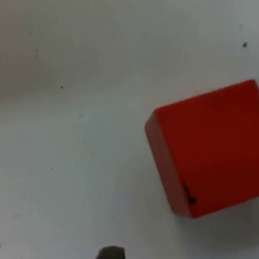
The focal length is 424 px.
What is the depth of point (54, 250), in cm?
22.1
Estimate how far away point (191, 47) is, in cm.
24.2
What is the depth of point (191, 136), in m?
0.184
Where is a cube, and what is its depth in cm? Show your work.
Pixel: (220, 149)
Endpoints: (198, 95), (236, 205)
Span in the image = √((236 - 198)² + (205 - 95)²) = 116 px
True span ≈ 5.0 cm
Depth = focal length · true span / span in the image = 424 · 5.0 / 116 = 18.3 cm
